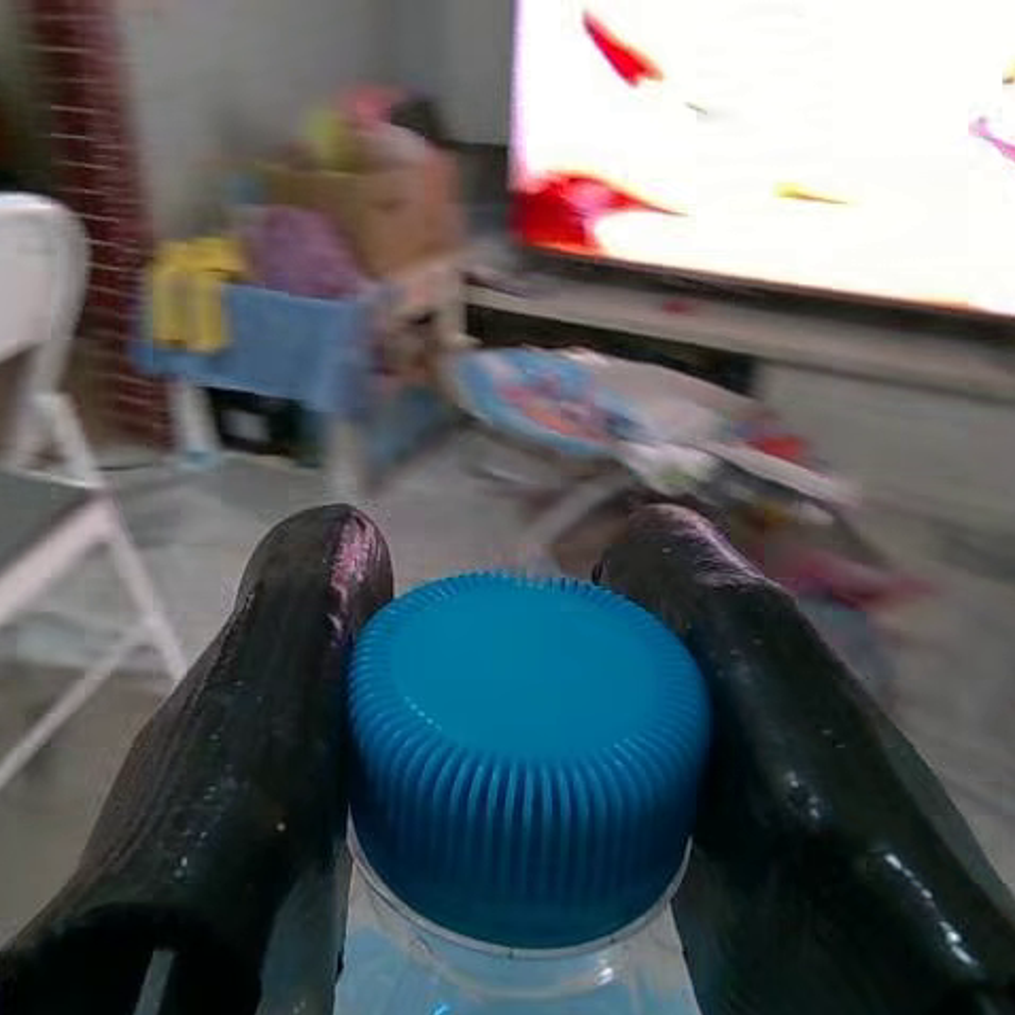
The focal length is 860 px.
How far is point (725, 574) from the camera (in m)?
0.081
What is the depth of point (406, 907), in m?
0.071
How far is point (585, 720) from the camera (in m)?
0.066
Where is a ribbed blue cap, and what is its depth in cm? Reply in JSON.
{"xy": [531, 712], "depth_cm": 6.7}
